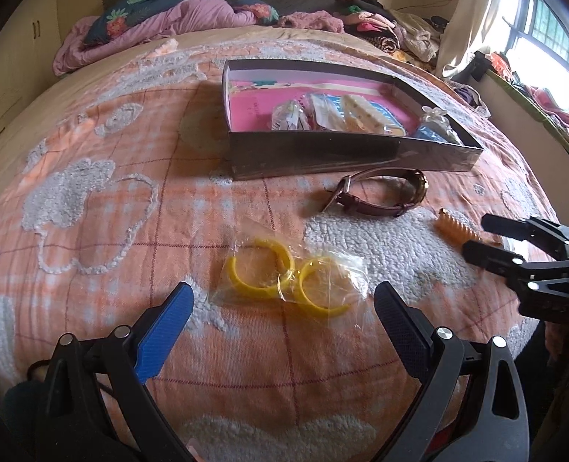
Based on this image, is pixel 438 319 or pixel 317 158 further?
pixel 317 158

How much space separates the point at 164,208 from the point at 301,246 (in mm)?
97

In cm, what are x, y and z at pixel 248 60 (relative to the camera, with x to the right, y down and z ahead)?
(-5.3, -24.7, 26.0)

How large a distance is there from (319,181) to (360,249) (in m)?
0.061

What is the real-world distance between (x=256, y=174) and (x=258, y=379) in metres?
0.135

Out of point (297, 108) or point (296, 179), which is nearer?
point (296, 179)

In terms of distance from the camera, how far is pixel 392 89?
32.5 centimetres

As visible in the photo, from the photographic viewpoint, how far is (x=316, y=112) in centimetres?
19.3

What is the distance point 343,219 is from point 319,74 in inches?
10.97

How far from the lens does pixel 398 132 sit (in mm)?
165

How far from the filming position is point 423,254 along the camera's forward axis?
5.89 inches

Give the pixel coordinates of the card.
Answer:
(388, 112)

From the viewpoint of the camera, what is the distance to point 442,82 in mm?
487

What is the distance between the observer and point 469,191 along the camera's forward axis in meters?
0.199

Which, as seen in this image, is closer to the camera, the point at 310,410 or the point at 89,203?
the point at 310,410

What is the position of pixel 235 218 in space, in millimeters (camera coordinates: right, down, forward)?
(-32, -8, 146)

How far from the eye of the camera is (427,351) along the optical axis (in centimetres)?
5.9

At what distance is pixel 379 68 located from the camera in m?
0.480
